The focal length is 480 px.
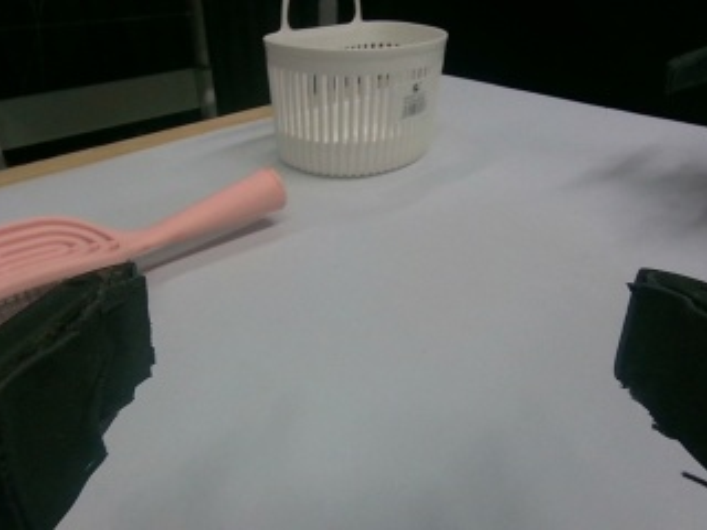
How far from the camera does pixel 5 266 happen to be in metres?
0.232

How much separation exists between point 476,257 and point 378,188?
0.115 meters

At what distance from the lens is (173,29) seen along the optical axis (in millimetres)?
1733

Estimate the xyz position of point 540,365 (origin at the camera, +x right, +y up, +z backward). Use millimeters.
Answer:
(88, -48, -229)

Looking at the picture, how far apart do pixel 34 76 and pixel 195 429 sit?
179.2cm

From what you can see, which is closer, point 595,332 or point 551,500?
point 551,500

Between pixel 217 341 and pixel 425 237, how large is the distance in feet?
0.513

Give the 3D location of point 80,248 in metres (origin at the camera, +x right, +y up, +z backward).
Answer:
(-0.147, 0.009, -0.252)

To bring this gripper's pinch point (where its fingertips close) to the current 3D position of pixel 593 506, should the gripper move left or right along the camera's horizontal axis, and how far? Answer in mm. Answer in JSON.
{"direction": "right", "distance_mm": 80}

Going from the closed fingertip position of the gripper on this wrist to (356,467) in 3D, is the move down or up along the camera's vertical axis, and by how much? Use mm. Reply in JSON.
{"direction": "down", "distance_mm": 69}

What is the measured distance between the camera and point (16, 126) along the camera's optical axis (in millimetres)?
1549

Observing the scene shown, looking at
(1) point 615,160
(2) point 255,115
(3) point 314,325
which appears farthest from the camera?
(2) point 255,115

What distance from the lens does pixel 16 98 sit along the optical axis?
1516 millimetres

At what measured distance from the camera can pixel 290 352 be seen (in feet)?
0.759

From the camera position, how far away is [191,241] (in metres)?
0.292

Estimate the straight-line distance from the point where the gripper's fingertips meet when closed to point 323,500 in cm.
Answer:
9.6

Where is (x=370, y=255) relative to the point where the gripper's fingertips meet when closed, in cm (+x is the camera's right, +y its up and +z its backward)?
(0.5, 1.4, -19.2)

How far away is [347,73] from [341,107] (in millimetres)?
25

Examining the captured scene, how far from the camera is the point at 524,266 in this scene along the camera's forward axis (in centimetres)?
29.9

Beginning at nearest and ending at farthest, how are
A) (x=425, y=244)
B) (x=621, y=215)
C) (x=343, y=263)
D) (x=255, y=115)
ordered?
(x=343, y=263), (x=425, y=244), (x=621, y=215), (x=255, y=115)

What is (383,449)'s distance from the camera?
0.189 metres

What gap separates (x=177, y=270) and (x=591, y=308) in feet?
0.780

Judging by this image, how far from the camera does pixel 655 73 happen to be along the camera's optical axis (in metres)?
0.637

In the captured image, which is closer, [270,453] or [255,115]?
[270,453]

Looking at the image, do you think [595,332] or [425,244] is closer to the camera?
[595,332]

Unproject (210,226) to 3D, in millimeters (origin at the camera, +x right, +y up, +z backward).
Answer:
(-88, 24, -294)

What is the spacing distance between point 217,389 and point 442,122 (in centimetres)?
41.7
